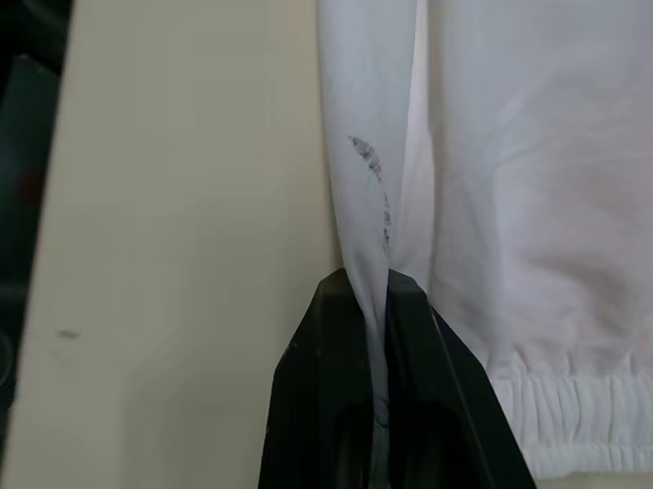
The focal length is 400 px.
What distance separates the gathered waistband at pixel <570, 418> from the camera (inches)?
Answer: approx. 3.4 inches
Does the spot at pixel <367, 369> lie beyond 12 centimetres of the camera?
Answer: no
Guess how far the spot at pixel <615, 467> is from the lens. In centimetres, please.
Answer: approx. 8.6 centimetres
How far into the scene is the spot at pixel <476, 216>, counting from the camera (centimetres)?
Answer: approx. 9.2 centimetres
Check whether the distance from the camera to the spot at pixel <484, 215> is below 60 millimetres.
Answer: no
